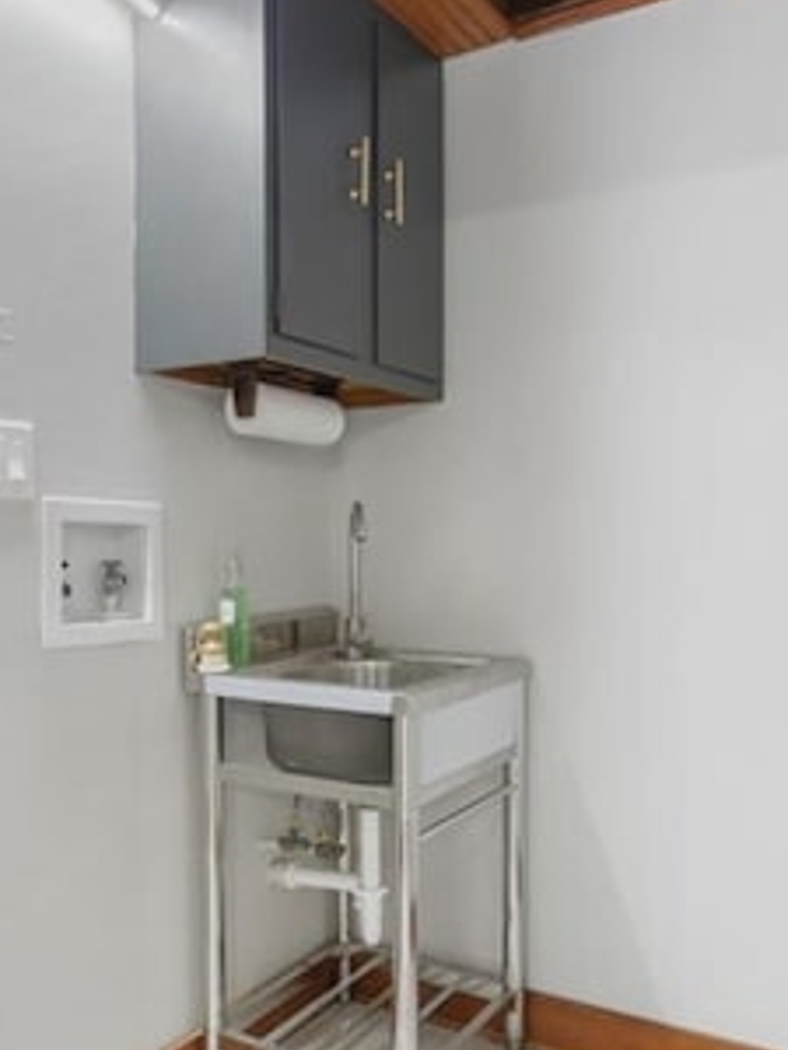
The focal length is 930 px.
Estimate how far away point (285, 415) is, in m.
1.969
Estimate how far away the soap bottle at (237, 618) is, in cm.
193.8
